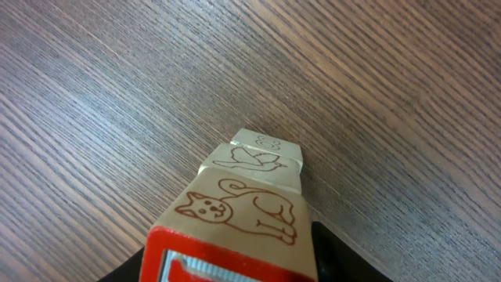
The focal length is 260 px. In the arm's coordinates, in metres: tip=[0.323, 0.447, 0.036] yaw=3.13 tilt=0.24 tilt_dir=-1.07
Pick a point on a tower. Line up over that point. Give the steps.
Tower: pixel (250, 205)
Where the gripper would land: (257, 186)
Offset right in the picture ≈ 0.004 m
Offset up in the picture ≈ 0.025 m, after correcting for the viewing angle (in raw pixels, the point is below the landing spot)
Picture right, in the arm's axes = (cos(yaw), sin(yaw)) = (cos(3.13), sin(3.13)) = (-1.000, 0.012)
Picture up, in the arm's axes = (-sin(yaw), cos(yaw)) = (-0.012, -1.000)
Move = offset right × picture right + offset up × picture up = 0.004 × (-1.000, 0.012) + 0.025 × (-0.012, -1.000) = (-0.004, -0.025) m
Goal = tip + move = (0.323, 0.447) + (-0.004, -0.025) = (0.319, 0.422) m
Distance to move = √((-0.004)² + (-0.025)²) = 0.025 m
Lined up already (within 0.02 m)? 0.025 ≥ 0.02, so no
